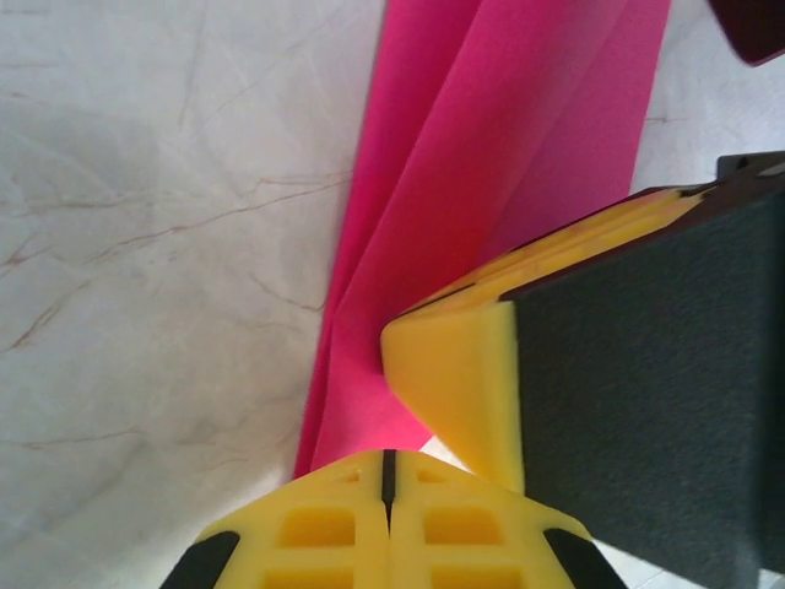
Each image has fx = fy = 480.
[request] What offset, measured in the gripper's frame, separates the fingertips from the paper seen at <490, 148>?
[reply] Right: 24 millimetres, up: 54 millimetres, forward: 47 millimetres
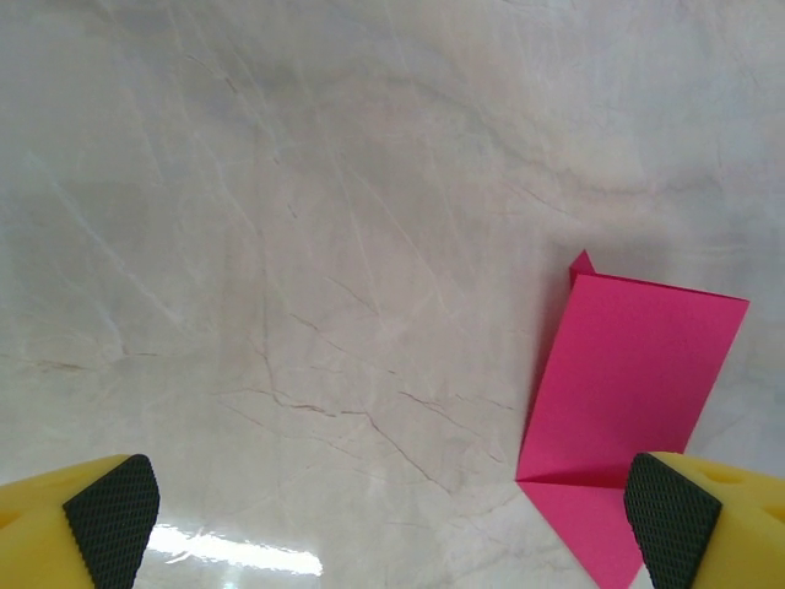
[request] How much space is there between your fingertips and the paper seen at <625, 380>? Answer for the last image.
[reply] 168 millimetres
